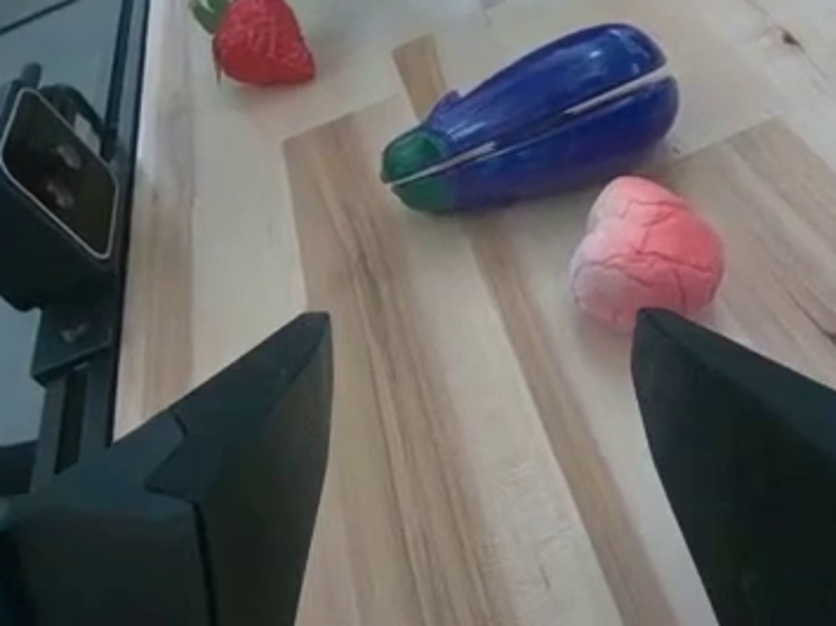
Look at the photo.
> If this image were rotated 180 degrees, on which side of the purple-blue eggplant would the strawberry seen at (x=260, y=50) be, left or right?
Right.
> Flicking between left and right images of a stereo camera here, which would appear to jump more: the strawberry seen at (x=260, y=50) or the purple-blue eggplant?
The purple-blue eggplant.
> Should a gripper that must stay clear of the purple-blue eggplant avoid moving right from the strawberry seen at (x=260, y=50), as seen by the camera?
Yes.
